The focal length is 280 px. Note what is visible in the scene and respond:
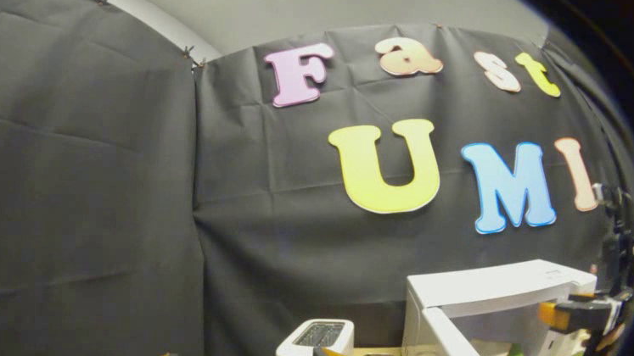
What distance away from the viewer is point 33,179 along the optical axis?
1.142 ft

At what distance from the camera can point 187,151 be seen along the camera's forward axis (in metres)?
0.91

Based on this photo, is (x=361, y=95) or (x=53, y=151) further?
(x=361, y=95)

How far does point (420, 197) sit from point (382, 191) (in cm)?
12.3

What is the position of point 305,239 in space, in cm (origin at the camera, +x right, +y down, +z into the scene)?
(-3.3, 21.0, 80.1)

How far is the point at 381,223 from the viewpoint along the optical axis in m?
0.79

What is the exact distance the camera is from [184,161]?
34.66 inches

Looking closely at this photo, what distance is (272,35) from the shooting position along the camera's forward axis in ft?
7.68

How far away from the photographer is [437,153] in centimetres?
84.1

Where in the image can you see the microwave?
[490,301]

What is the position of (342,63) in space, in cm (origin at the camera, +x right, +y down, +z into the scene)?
(13.9, -54.6, 105.4)

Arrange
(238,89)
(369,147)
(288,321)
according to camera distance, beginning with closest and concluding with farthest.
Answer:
(288,321)
(369,147)
(238,89)

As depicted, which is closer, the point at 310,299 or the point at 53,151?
the point at 53,151

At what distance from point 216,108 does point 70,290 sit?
944 mm

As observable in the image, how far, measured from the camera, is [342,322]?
57.6 centimetres

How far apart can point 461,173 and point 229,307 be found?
92.9 centimetres

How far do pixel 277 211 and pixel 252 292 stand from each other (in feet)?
1.02

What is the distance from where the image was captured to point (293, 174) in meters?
0.89

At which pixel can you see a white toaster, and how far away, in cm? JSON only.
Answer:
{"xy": [305, 347], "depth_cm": 43.1}
